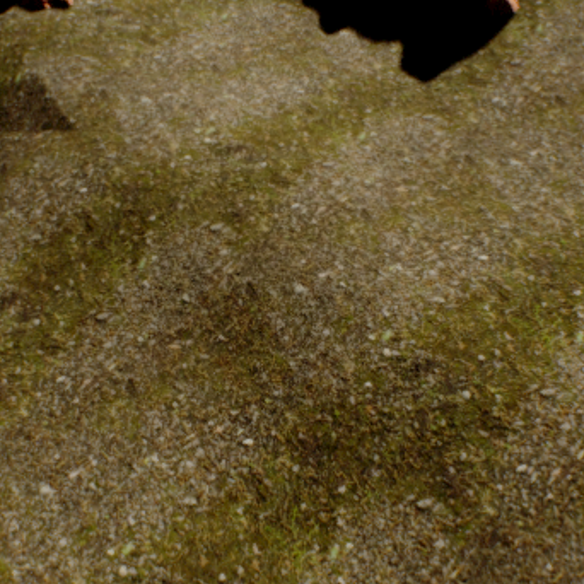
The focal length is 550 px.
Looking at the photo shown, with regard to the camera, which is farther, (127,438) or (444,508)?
(127,438)

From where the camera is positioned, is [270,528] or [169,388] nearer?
[270,528]

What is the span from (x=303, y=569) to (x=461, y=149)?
187 inches

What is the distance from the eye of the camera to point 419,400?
511cm

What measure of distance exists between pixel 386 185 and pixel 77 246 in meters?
3.50

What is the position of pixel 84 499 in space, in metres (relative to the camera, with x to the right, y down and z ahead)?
(-1.91, 1.88, 5.05)

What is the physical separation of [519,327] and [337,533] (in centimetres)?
256

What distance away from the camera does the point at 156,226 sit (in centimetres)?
590

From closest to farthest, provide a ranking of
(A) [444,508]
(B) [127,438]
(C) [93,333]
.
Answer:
1. (A) [444,508]
2. (B) [127,438]
3. (C) [93,333]

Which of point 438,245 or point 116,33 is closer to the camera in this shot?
point 438,245

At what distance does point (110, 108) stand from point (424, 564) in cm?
592

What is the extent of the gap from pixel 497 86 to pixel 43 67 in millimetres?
5804

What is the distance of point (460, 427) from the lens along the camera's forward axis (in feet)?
16.5

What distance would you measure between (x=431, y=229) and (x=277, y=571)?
11.8ft

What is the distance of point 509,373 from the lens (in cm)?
518

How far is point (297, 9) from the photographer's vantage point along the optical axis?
7.97 meters

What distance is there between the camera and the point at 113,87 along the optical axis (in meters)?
6.68

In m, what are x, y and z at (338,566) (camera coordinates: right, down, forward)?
(0.39, 2.31, 4.80)

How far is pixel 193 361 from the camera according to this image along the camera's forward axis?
17.9 ft

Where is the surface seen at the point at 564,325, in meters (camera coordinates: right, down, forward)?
(2.60, 0.30, 5.37)

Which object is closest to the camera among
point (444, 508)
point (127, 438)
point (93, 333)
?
point (444, 508)

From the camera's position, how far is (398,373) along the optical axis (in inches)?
204

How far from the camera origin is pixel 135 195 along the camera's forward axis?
6.02m
